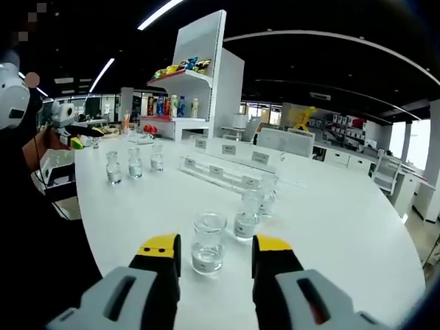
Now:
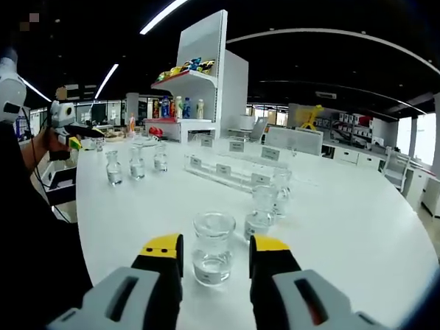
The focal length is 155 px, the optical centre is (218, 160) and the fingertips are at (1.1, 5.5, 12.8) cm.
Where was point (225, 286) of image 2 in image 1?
[218, 275]
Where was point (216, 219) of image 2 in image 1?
[211, 219]
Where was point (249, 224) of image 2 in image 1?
[238, 222]
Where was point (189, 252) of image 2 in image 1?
[189, 245]
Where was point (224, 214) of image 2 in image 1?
[218, 215]
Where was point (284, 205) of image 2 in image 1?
[271, 206]
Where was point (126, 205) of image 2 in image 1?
[127, 204]
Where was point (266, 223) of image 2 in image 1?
[253, 222]
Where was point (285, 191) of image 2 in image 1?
[271, 193]
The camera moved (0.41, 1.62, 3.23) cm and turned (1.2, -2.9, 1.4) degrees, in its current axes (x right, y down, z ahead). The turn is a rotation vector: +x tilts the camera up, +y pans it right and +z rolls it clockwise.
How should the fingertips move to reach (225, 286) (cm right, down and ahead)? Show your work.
In image 1: (218, 275)
Lens distortion: too large to triangulate
Depth by eye: about 13.6 cm
Right of the camera: about 0.9 cm
Down from the camera: about 14.7 cm
Offset = (right, down, depth) - fingertips = (0.9, 14.7, 13.6) - (1.1, 5.5, 12.8) = (-0.2, 9.2, 0.8) cm
Would closing now pinch that exact spot? no
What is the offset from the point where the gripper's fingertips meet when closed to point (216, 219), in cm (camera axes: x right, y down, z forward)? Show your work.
In image 1: (211, 219)
Lens distortion: small
With the camera's turn undone = (211, 219) rotated by (-1.2, 2.9, -1.4) degrees = (220, 223)
Parallax in x = 220 - 216 = 4 px, too small to triangulate
Depth by eye: about 13.3 cm
Right of the camera: about -0.2 cm
Down from the camera: about 5.3 cm
Offset = (right, down, depth) - fingertips = (-0.2, 5.3, 13.3) - (1.1, 5.5, 12.8) = (-1.3, -0.2, 0.5) cm
Would closing now pinch that exact spot? maybe
